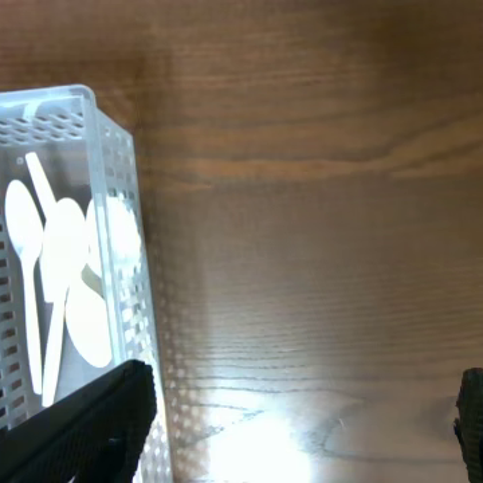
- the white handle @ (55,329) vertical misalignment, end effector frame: down 13.3cm
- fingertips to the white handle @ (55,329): 31.2cm
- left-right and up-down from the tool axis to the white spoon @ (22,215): left 21.5cm, down 4.8cm
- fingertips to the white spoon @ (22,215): 32.1cm
